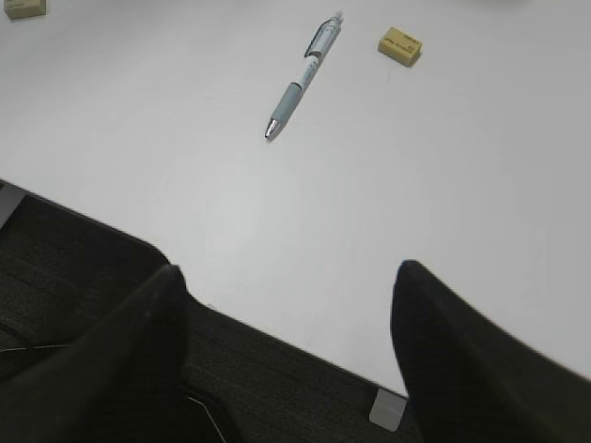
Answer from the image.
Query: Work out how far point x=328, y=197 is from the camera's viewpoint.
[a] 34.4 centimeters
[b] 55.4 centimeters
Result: a
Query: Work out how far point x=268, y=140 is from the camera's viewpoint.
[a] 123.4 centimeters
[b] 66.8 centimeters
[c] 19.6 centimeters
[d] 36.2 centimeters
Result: d
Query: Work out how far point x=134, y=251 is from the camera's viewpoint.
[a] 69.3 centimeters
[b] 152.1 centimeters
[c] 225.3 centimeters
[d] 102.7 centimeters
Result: d
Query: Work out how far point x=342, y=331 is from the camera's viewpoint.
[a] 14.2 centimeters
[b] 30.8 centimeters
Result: b
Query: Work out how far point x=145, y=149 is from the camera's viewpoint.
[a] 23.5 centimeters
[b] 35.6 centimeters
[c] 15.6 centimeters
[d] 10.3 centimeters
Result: b
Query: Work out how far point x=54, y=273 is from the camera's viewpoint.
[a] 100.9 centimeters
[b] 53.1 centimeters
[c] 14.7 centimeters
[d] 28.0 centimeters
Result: a
